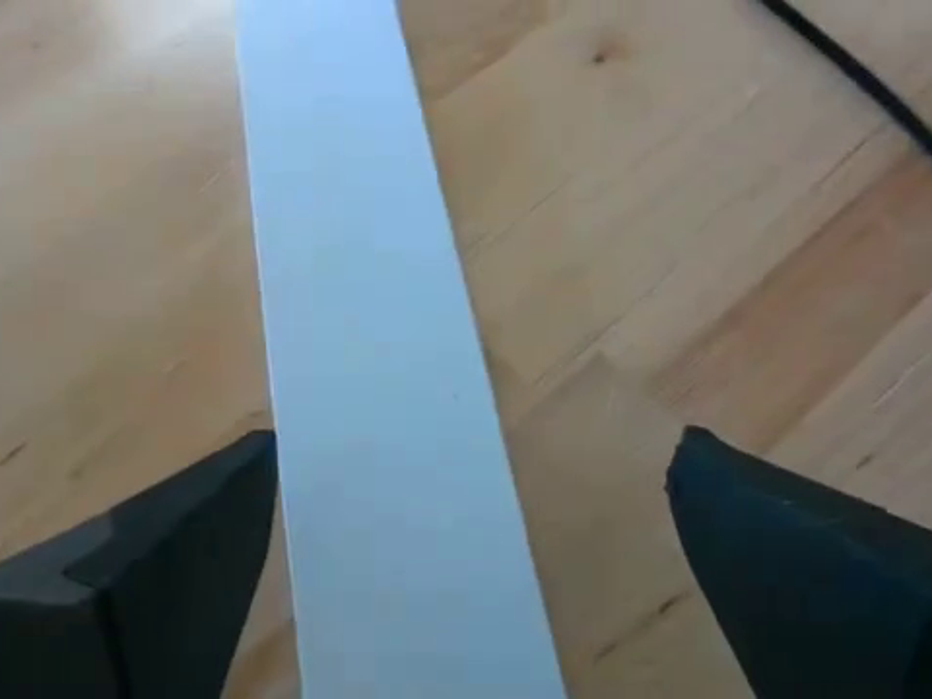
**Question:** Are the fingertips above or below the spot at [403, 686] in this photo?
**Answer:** Above

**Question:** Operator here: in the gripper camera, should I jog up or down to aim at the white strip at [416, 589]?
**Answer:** Down

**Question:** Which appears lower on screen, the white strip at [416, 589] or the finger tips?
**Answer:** The white strip at [416, 589]

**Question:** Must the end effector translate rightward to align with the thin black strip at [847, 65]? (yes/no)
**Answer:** Yes

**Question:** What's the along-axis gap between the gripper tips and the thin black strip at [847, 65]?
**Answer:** About 115 millimeters

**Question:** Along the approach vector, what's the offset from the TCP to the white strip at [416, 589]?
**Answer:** About 15 millimeters

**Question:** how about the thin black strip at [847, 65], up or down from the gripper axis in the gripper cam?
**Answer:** Up

